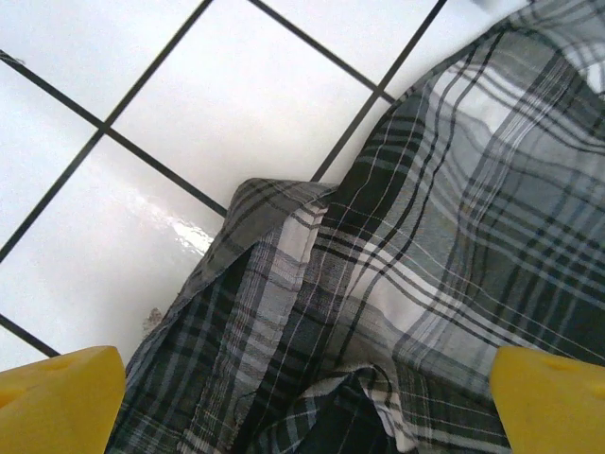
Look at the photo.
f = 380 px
Question: I want the one farther from the camera, pixel (525, 359) or pixel (400, 280). Use a full sentence.
Answer: Between pixel (400, 280) and pixel (525, 359), the one that lies farther from the camera is pixel (400, 280).

Question: What's the distance to pixel (344, 39) from the camera position (inches)? Use a full sentence.
Answer: The depth at pixel (344, 39) is 7.8 in.

Question: Pixel (410, 322) is how far from the camera (inches)? Use a full sentence.
Answer: From the viewpoint of this photo, pixel (410, 322) is 7.3 in away.

Question: How much distance separates the camera from pixel (38, 70) (inches)? Use a full sentence.
Answer: The distance between the camera and pixel (38, 70) comes out to 7.2 in.

Question: What depth would a depth sensor at the camera report for pixel (492, 113) (inches)? Use a full sentence.
Answer: The depth of pixel (492, 113) is 8.0 in.

Question: Estimate the camera's range to pixel (329, 77). Answer in inches. Use a full sentence.
Answer: The depth of pixel (329, 77) is 7.7 in.

Question: Kindly provide the distance between pixel (38, 70) and pixel (344, 39). Answer in inches. Use a full sentence.
Answer: The distance of pixel (38, 70) from pixel (344, 39) is about 6.1 in.

